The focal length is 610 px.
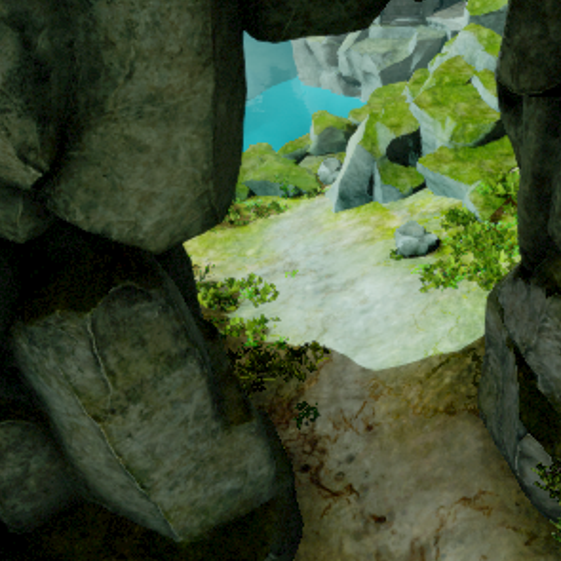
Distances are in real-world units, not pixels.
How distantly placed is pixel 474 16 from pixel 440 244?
44.5 feet

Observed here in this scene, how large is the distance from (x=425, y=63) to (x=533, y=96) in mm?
38763

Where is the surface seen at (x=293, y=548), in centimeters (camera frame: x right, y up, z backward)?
(26, -497, -1166)

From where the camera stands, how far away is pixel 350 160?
2147 cm

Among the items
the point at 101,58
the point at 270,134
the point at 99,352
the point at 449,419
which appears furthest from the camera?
the point at 270,134

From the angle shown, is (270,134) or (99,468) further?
(270,134)

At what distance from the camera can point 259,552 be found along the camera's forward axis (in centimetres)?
1077

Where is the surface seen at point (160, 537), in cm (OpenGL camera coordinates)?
(-197, -421, -1031)

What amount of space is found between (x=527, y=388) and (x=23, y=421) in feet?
24.1

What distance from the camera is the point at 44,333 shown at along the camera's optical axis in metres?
7.95

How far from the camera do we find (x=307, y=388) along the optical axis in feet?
46.1

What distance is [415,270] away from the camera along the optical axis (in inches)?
616

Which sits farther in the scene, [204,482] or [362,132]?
[362,132]

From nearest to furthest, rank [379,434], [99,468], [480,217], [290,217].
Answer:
1. [99,468]
2. [379,434]
3. [480,217]
4. [290,217]

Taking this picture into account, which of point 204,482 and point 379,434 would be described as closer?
point 204,482

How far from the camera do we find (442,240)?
16611 mm

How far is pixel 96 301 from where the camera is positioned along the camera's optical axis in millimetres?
7823

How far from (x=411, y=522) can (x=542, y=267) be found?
220 inches

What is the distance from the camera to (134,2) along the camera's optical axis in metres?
5.16

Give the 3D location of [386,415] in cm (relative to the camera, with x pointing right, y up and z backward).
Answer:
(219, -273, -1264)

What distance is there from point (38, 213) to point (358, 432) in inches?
332

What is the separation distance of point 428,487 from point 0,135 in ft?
31.2

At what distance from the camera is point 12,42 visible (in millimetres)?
4766
